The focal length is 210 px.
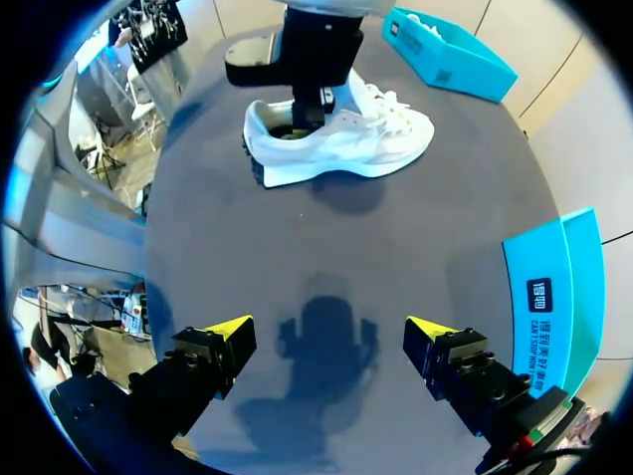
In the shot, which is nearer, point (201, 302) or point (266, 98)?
point (201, 302)

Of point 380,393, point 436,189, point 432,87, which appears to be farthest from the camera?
point 432,87

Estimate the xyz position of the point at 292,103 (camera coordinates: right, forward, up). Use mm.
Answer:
(-36, 244, 184)

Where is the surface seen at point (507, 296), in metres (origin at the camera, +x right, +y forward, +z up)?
(0.331, 0.241, -0.101)

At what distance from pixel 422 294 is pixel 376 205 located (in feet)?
0.469

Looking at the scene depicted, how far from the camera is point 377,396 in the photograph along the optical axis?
22.3 centimetres

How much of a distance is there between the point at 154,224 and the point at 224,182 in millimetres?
163

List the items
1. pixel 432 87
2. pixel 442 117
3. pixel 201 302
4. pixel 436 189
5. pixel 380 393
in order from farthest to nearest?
pixel 432 87, pixel 442 117, pixel 436 189, pixel 201 302, pixel 380 393

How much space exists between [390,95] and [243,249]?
0.990 feet

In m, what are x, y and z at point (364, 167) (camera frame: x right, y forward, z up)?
(0.068, 0.283, 0.100)

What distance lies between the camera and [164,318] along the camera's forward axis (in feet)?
0.862

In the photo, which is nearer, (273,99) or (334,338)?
(334,338)

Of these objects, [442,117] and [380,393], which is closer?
[380,393]

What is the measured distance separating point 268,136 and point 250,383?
13.04 inches

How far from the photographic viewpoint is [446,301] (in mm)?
251

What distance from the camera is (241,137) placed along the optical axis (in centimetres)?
33.5

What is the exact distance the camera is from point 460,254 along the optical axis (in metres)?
0.266

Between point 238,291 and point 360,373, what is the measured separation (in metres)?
0.203

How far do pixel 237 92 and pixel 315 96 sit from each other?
346 mm

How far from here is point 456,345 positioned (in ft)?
0.207

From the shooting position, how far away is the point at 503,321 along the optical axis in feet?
0.756

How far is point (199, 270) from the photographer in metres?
0.280

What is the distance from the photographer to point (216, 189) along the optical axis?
311 millimetres
